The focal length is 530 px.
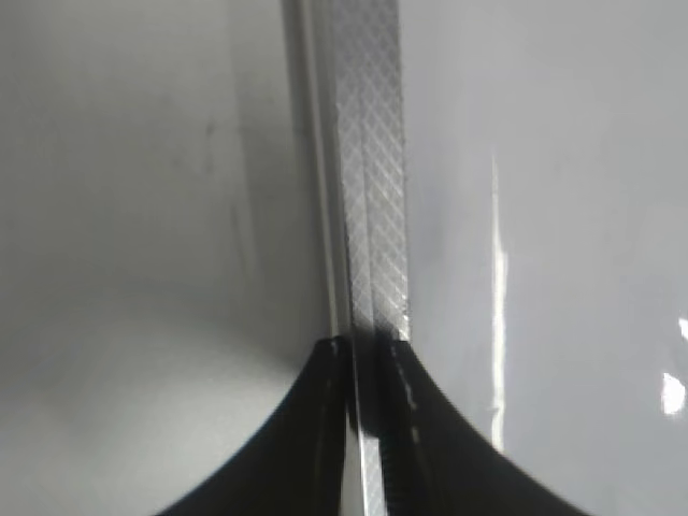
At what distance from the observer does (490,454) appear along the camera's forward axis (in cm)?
7.6

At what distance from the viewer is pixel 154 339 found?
0.113 meters

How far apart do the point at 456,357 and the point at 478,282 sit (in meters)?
0.022

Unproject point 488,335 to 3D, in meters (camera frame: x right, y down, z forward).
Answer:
(0.039, 0.026, 0.145)

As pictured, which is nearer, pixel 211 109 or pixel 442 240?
pixel 211 109

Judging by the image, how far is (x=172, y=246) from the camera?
0.365 ft

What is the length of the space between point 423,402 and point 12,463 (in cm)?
8.5

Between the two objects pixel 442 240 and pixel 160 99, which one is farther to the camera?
pixel 442 240

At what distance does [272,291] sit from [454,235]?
0.156ft

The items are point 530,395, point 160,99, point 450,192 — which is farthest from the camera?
point 530,395

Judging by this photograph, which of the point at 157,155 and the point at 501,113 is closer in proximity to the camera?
the point at 157,155

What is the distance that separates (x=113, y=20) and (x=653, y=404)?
188mm

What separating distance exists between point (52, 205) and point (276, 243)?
44mm

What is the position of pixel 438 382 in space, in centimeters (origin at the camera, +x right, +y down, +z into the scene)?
(2.6, 3.9, 14.4)

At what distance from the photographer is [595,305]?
156mm

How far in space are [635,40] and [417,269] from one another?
8.3 centimetres

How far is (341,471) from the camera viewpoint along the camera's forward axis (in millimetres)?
101

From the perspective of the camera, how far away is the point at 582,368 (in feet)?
0.526

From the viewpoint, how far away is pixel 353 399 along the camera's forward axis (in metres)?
0.124

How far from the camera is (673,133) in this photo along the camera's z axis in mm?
151

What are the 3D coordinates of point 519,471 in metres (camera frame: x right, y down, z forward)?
(0.024, 0.031, 0.072)

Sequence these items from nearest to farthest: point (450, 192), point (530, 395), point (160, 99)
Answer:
point (160, 99) < point (450, 192) < point (530, 395)

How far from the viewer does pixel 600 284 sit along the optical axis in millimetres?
155
